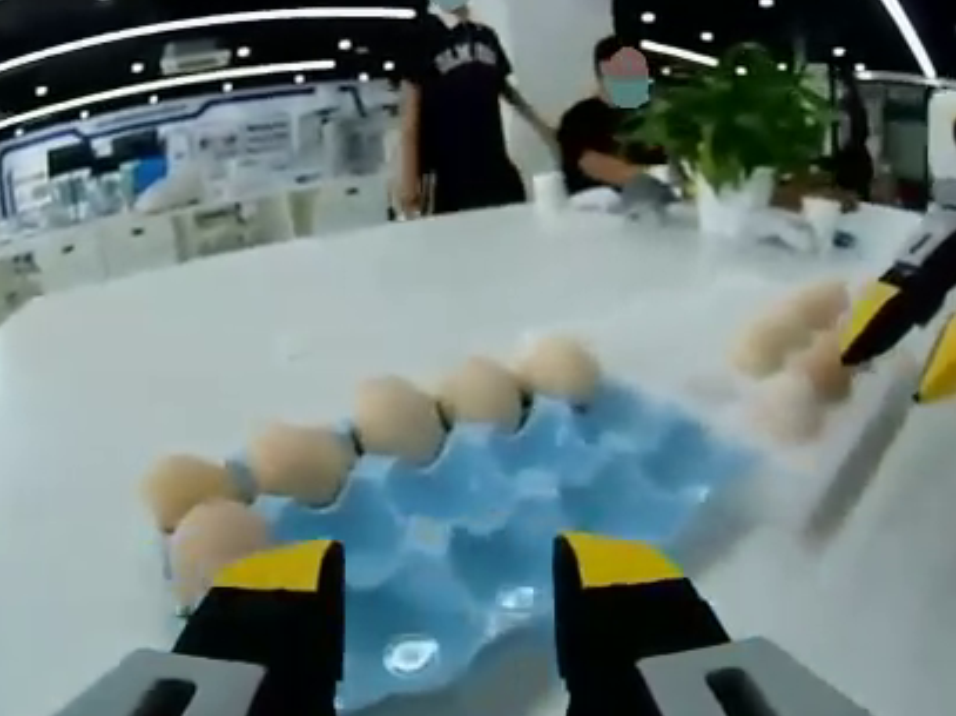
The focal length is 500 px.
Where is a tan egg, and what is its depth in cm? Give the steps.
Position in the image: (398, 423)
Edge pixels: (356, 408), (442, 429)
Size in the image = √((442 − 356)² + (429 − 408)²) = 89 px
Real size ≈ 4.1 cm
Distance = focal length × real size / size in the image = 500 × 4.1 / 89 = 23.0 cm
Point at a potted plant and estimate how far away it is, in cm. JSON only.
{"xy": [741, 125], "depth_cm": 61.1}
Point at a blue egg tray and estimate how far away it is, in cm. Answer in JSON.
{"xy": [445, 541], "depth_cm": 15.4}
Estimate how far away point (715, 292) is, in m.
0.405
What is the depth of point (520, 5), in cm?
298.3
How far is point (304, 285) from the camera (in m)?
0.639
